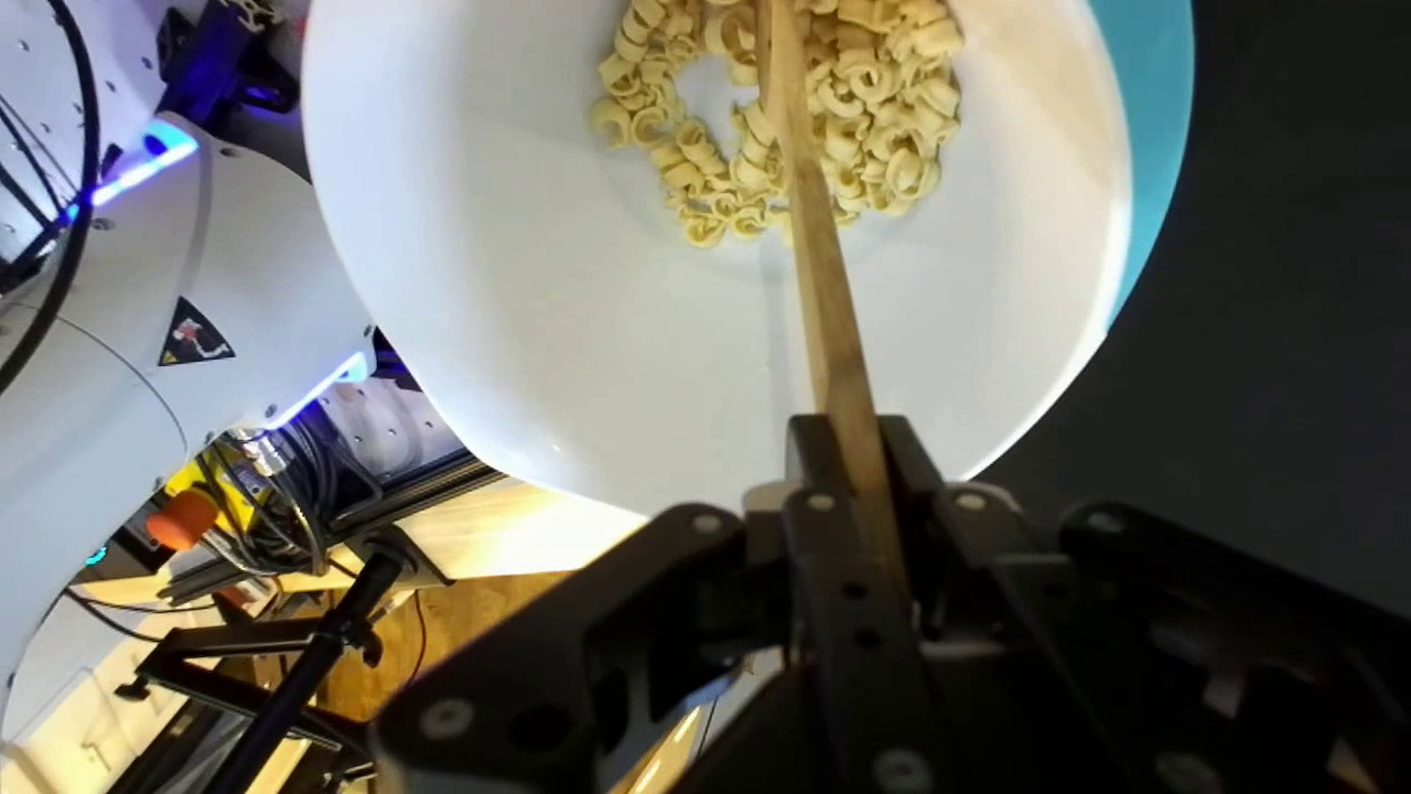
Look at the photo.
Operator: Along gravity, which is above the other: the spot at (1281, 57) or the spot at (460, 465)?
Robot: the spot at (460, 465)
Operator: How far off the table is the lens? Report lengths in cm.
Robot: about 38.3 cm
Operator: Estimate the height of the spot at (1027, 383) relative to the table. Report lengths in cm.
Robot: about 16.0 cm
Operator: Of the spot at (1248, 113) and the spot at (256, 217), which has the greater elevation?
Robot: the spot at (256, 217)
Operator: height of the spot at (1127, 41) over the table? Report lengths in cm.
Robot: about 15.3 cm
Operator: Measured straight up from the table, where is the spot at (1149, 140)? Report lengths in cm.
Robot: about 15.2 cm
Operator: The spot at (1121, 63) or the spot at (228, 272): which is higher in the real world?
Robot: the spot at (1121, 63)
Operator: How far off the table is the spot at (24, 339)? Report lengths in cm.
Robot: about 19.2 cm
